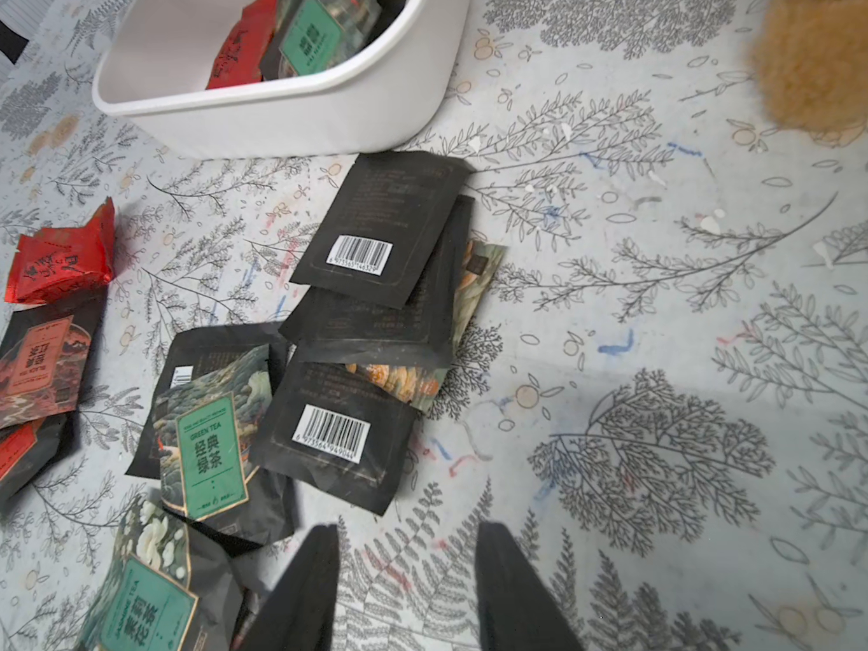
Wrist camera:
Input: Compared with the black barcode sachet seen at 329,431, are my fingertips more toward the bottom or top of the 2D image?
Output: bottom
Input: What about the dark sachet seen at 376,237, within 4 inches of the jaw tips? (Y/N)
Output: N
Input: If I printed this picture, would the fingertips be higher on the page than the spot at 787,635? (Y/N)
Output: Y
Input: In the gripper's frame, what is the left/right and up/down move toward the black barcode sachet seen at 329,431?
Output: left 1.4 inches and down 1.8 inches
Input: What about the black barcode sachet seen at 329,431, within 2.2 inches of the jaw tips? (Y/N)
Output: N
